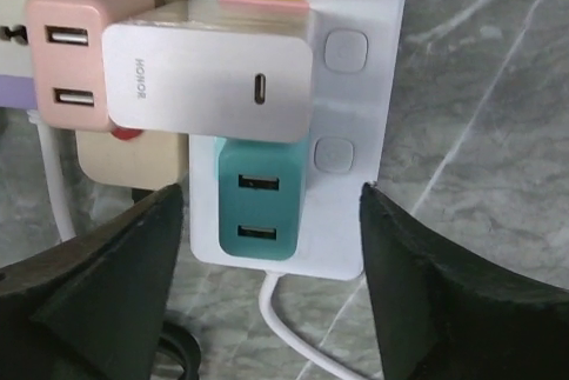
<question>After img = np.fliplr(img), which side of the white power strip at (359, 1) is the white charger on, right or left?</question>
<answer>right</answer>
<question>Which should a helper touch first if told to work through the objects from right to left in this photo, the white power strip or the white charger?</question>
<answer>the white power strip</answer>
